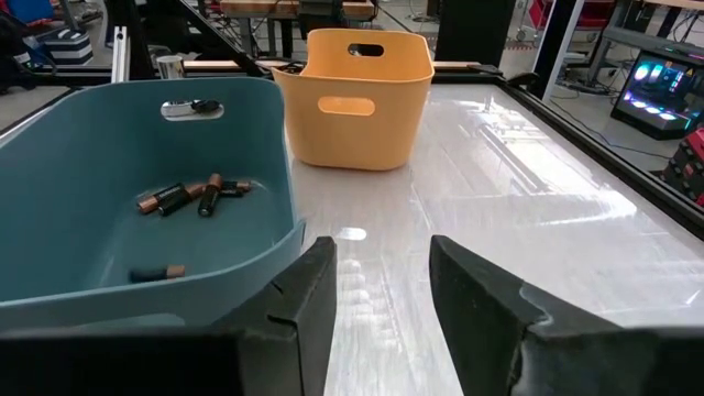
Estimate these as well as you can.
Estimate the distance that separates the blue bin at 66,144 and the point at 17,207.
That's roughly 2.9 in.
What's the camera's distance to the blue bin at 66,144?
Roughly 11.5 in.
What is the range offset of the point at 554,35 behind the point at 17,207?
Roughly 73.3 in farther from the camera.
